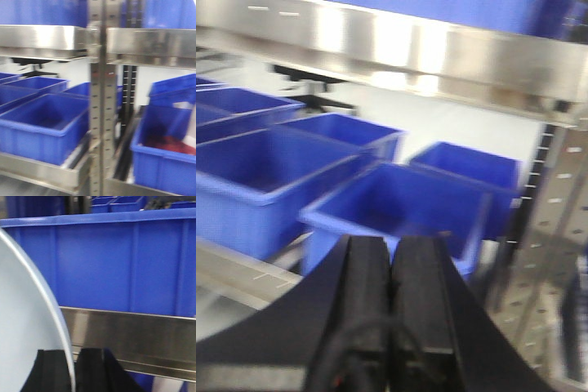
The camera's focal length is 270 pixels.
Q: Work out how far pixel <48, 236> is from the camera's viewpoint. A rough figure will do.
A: 454 mm.
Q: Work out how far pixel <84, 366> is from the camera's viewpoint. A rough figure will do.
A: 102 mm.
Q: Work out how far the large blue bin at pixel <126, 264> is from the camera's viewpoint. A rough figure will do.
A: 407 mm.
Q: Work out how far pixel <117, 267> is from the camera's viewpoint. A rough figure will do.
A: 412 mm.
